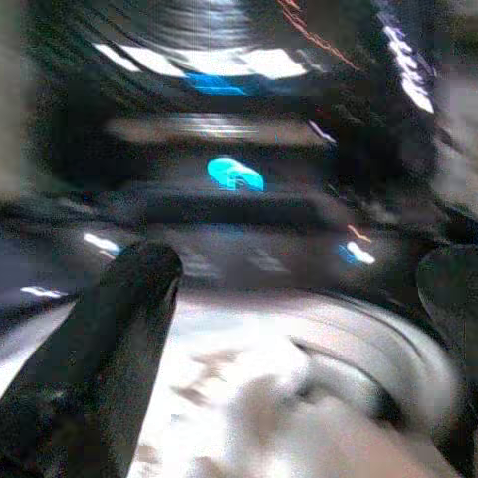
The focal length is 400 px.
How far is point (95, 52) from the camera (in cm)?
41.5
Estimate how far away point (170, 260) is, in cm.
9.4
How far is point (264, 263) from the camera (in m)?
0.472
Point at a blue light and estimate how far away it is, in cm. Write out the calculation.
Pixel: (229, 173)
Endpoints: (208, 173), (259, 174)
Span in pixels = √((259 − 208)² + (174 − 173)²) = 51 px
Physical span ≈ 5.7 cm
Distance = focal length × physical span ÷ span in pixels = 400 × 5.7 ÷ 51 = 44.7 cm
